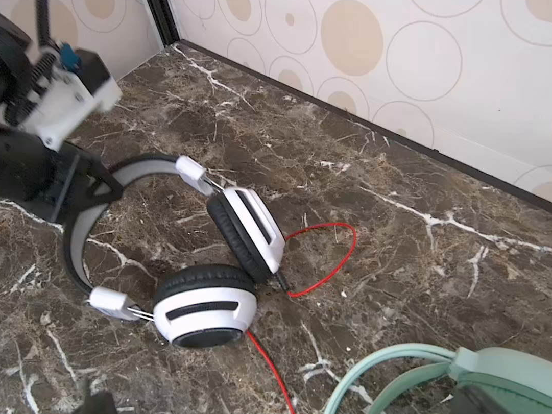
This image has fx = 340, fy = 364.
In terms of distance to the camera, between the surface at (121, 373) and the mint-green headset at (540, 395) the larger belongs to the surface at (121, 373).
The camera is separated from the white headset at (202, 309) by 296 mm.
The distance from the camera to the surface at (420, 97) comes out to 493 mm.
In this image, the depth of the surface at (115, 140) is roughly 575 mm.
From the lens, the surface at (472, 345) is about 348 mm away.
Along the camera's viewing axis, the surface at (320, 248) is 427 mm out.
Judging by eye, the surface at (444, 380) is 334 mm from the camera.
